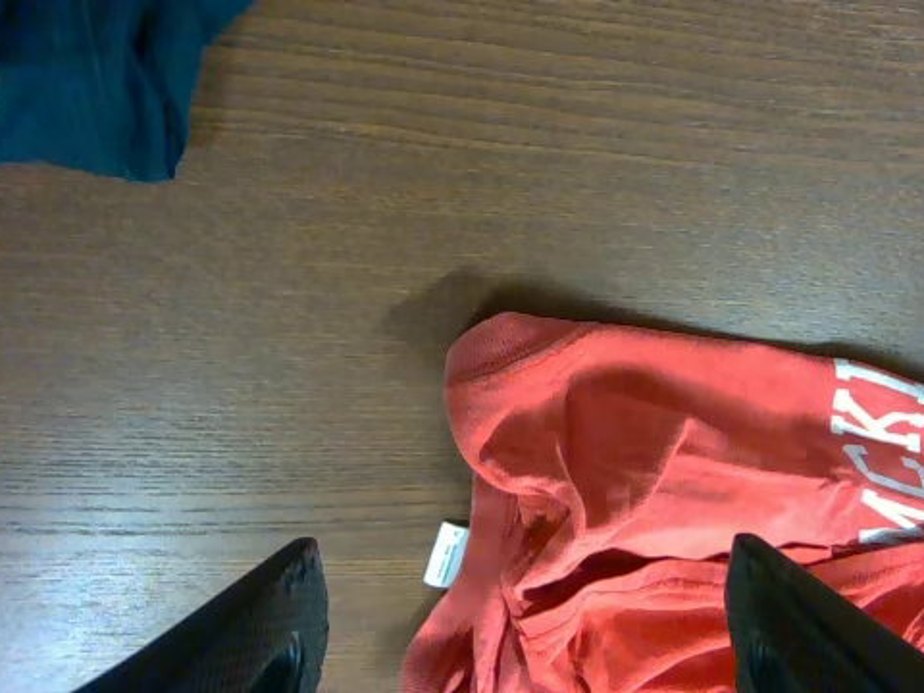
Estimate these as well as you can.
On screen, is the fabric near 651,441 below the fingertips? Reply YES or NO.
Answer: NO.
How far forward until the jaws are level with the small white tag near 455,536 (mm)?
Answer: Looks like 140 millimeters.
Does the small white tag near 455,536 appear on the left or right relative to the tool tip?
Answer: The small white tag near 455,536? left.
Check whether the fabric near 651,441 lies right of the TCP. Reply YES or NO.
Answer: YES.
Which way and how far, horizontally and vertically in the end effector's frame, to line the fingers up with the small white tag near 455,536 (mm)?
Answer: Move 34 millimeters to the left and 123 millimeters down.
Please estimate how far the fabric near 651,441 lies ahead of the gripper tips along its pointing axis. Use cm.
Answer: I'd say 12.8 centimeters.
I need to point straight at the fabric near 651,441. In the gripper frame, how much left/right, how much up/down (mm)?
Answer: To center the fabric near 651,441 on the tool axis, the gripper moves 46 millimeters to the right and 65 millimeters down.
